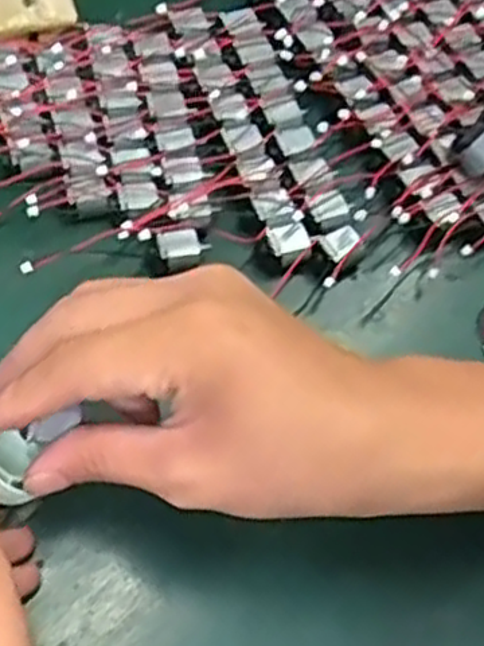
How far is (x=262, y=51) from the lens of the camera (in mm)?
469

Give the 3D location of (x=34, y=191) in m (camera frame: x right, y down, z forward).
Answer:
(-0.097, -0.061, 0.414)

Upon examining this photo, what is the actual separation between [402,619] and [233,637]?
7.0 centimetres

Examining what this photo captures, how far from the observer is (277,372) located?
28.3 centimetres

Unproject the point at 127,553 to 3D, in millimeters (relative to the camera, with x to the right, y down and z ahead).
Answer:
(-48, 96, 364)

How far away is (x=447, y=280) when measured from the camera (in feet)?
1.533

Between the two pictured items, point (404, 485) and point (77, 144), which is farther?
point (77, 144)

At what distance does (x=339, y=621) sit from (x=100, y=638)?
0.098 meters

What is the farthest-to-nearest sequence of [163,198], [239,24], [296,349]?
[239,24], [163,198], [296,349]

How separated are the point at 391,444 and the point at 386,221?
181 millimetres

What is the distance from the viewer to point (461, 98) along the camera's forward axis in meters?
0.473

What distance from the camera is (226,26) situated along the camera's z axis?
1.572ft

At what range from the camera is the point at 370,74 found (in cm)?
47.2

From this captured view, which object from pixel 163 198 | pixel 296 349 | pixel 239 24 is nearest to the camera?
pixel 296 349

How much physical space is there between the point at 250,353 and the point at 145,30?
256mm

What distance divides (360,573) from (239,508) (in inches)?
3.71

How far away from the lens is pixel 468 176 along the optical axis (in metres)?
0.454

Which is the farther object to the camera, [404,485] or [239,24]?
[239,24]

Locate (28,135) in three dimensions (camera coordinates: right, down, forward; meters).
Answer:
(-0.103, -0.090, 0.430)

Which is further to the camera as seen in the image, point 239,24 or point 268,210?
point 239,24

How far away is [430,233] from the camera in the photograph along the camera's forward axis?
443 millimetres

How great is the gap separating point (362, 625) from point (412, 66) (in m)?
0.281

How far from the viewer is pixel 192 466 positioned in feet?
0.961
